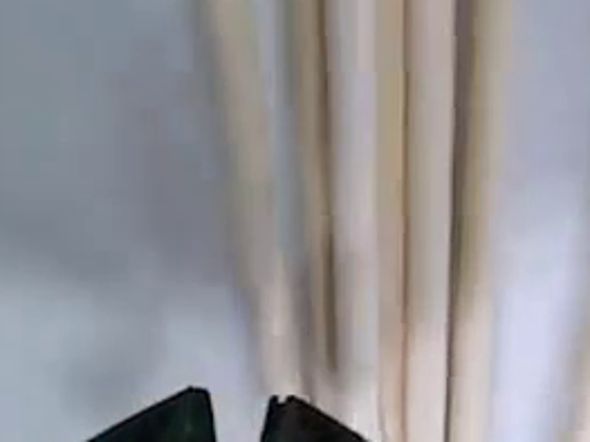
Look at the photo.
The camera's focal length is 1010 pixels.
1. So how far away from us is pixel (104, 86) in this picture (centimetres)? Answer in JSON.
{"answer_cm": 13.0}
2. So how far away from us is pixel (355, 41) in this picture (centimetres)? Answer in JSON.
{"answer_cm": 12.8}
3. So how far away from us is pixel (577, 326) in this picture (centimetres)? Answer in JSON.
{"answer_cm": 14.4}
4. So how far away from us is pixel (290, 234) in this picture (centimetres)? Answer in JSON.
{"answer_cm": 13.8}
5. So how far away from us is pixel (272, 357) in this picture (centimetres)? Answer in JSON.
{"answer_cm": 14.4}
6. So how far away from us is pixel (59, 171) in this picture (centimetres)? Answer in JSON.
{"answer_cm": 13.4}
